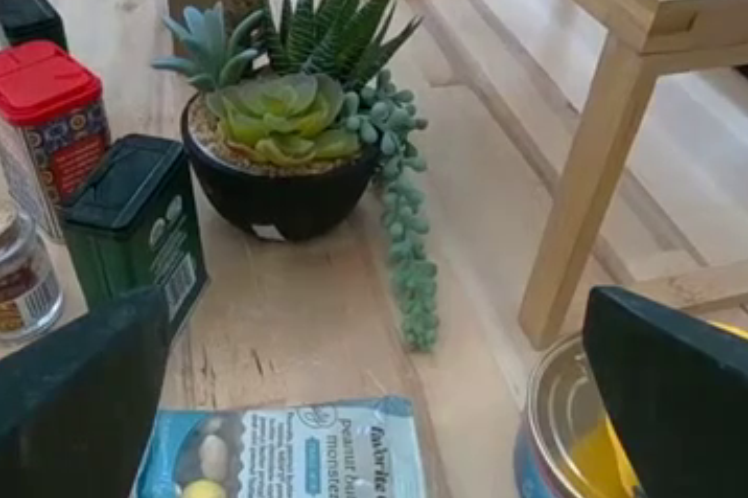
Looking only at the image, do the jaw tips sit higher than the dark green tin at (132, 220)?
No.
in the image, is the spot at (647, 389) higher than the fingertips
No.
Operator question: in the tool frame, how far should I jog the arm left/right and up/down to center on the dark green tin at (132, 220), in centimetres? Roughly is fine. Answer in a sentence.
Aligning the claw with the dark green tin at (132, 220) in the end effector's frame takes 8 centimetres left and 4 centimetres down.
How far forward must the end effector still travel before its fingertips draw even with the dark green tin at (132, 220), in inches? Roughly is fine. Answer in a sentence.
The forward offset of the dark green tin at (132, 220) from the gripper's fingertips along the gripper's axis is 5 inches.
